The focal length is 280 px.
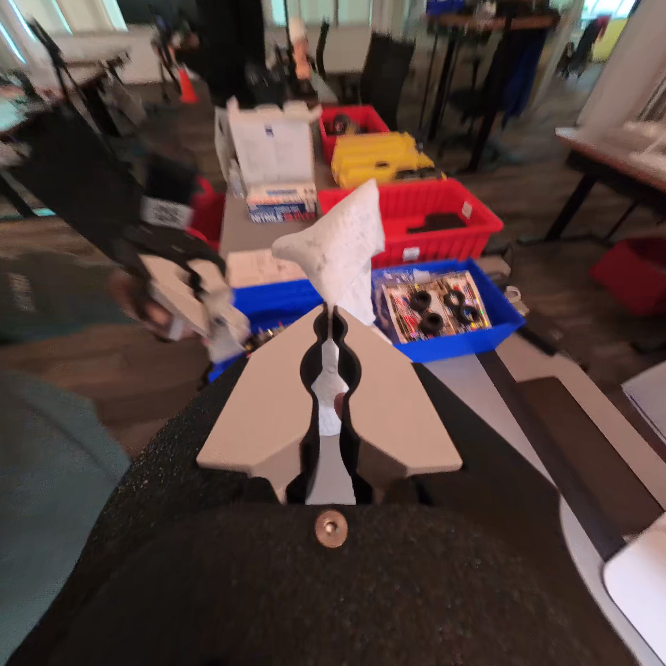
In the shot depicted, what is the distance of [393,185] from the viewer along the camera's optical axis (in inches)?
31.86

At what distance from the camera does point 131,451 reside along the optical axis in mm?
1192

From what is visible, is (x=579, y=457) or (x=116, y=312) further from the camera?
(x=579, y=457)

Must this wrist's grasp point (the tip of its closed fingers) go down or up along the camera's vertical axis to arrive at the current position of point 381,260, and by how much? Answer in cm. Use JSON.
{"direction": "up", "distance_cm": 16.6}

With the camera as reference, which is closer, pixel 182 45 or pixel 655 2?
pixel 182 45

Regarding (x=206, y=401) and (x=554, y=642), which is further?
(x=206, y=401)

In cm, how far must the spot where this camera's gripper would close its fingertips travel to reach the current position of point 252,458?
10.0

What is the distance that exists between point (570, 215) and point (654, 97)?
3.108 m

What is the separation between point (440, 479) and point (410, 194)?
91.6cm

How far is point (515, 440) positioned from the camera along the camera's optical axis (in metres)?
0.491

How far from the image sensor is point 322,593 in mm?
42

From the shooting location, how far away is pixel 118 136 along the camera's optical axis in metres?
3.839

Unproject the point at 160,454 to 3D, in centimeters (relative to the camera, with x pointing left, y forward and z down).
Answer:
(4.1, 6.5, 2.9)

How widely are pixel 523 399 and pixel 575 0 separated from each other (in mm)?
5919

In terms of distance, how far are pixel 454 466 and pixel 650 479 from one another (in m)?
0.651

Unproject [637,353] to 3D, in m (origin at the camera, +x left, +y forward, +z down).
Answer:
(-1.612, 1.478, 0.111)

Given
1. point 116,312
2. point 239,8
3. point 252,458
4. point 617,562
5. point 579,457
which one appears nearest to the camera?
point 252,458

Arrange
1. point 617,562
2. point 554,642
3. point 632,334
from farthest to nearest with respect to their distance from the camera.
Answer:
point 632,334, point 617,562, point 554,642

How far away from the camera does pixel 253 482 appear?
0.197 ft

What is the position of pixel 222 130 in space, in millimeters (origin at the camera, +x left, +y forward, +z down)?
(428, 1085, -787)

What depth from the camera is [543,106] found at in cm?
455.6

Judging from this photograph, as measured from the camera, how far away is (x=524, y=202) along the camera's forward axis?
256.2cm

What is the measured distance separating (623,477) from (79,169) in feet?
4.825

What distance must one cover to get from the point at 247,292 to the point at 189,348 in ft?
3.696

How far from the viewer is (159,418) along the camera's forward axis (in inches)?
50.72

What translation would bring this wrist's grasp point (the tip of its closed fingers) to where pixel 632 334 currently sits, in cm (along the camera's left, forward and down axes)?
(-167.0, 140.7, 2.3)

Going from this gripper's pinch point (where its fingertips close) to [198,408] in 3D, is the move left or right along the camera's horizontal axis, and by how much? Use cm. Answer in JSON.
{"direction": "left", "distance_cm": 3.7}
